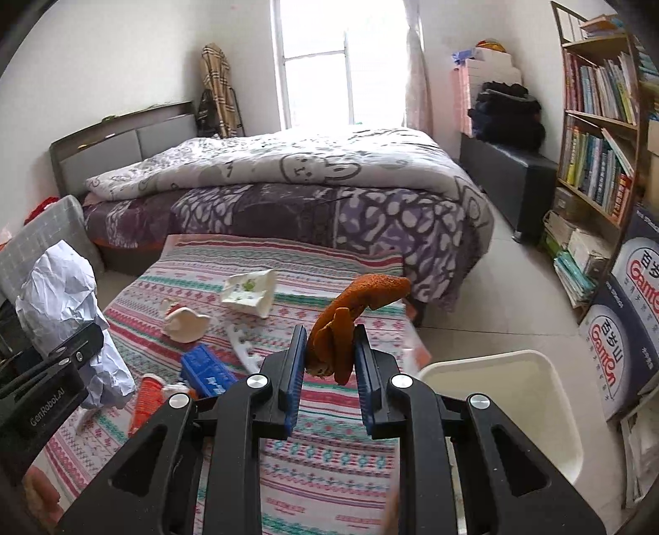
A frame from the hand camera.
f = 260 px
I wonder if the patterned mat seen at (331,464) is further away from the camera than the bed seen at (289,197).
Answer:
no
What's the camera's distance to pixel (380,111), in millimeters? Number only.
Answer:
2117
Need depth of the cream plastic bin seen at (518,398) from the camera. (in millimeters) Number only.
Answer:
278
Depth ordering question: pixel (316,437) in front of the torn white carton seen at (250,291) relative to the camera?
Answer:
yes
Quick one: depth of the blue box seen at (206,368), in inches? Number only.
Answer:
10.1
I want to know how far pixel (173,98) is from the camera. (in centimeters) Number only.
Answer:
166.2
